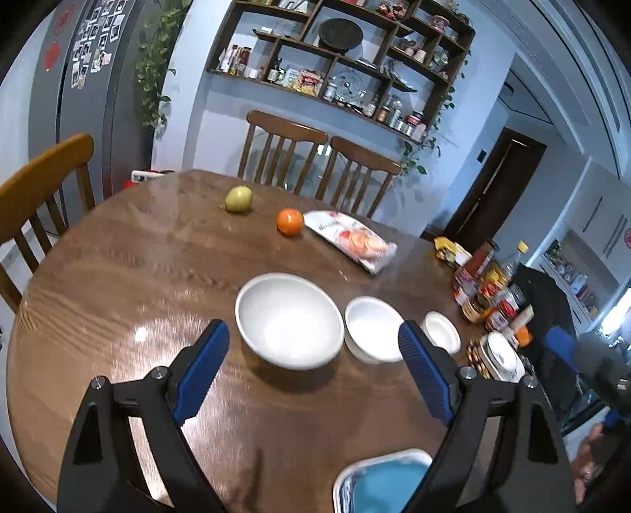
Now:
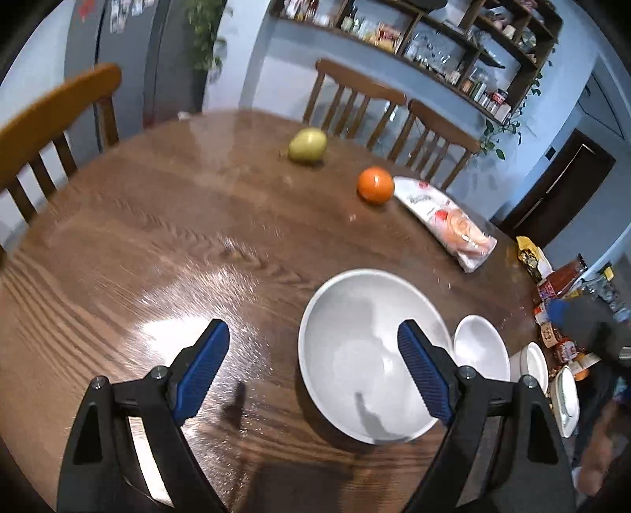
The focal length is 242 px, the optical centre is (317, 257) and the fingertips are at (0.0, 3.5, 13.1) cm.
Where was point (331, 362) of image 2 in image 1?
[262, 332]
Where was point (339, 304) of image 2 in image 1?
[260, 297]
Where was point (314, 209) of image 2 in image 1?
[248, 245]
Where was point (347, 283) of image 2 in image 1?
[263, 284]
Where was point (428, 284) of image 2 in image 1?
[335, 285]
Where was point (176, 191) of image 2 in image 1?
[147, 239]
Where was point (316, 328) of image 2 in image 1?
[247, 311]
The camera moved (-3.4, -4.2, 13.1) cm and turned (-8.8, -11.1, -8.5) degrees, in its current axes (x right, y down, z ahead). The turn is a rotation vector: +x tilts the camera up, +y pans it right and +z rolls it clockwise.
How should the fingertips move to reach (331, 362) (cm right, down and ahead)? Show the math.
Same point in image 1: (262, 332)
Lens distortion: small
Without the rotation = (262, 332) rotated by (8.8, 11.1, 8.5) degrees = (304, 286)
Shift in y = 286 - 362 = -76 px
Pixels from centre = 286 - 257 = 29 px
Depth = (focal length * move down - pixels from centre * move ahead) / shift = (242 * (-4.2) - 29 * 13.1) / (-76) = (-1016.4 - 379.9) / (-76) = -1396.3 / (-76) = 18.4 cm
Right of the camera: about 1.2 cm
Down from the camera: about 8.5 cm
From the fingertips = (right, down, depth) - fingertips = (1.2, 8.5, 18.4) - (0.0, 3.5, 13.1) = (1.2, 5.0, 5.3) cm
Between the fingers? no
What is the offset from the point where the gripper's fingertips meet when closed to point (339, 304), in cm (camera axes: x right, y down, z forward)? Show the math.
Same point in image 1: (260, 297)
Lens distortion: small
Without the rotation = (260, 297) rotated by (8.8, 11.1, 8.5) degrees = (306, 254)
Shift in y = 254 - 304 = -50 px
Pixels from centre = 254 - 257 = -3 px
Depth = (focal length * move down - pixels from centre * move ahead) / shift = (242 * (-4.2) - (-3) * 13.1) / (-50) = (-1016.4 - (-39.3)) / (-50) = -977.1 / (-50) = 19.5 cm
Right of the camera = (x - centre x) * depth / focal length = (339 - 317) * 19.5 / 242 = 1.8 cm
Down from the camera = (y - centre y) * depth / focal length = (304 - 257) * 19.5 / 242 = 3.8 cm
From the fingertips = (right, down, depth) - fingertips = (1.8, 3.8, 19.5) - (0.0, 3.5, 13.1) = (1.8, 0.3, 6.4) cm
Between the fingers? no
